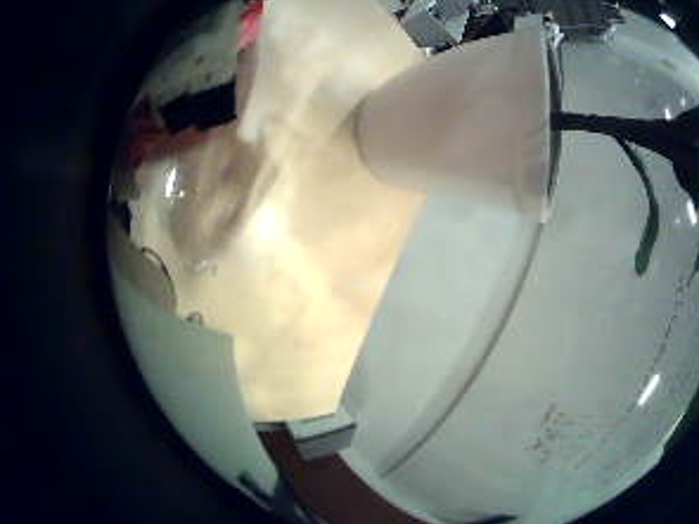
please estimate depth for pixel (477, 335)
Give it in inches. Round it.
Around 20 in.
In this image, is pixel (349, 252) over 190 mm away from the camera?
Yes.
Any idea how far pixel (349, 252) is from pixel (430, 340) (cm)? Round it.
Around 62 cm.
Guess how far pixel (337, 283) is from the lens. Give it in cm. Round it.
Around 28 cm.
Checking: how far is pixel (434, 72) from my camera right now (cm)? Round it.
Around 7 cm.
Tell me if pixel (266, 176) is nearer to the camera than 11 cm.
No.
